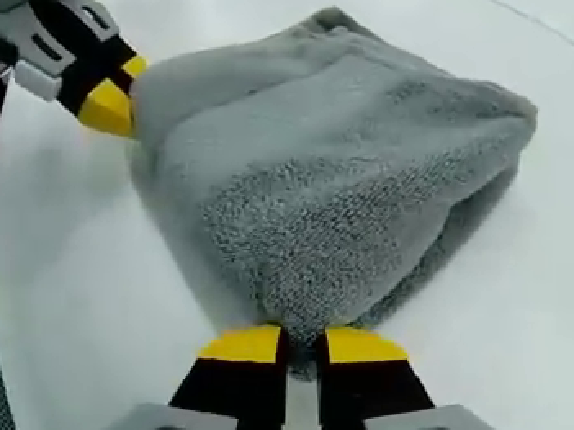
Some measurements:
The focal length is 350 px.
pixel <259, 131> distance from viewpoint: 7in
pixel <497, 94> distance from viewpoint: 6in
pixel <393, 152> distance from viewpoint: 6in
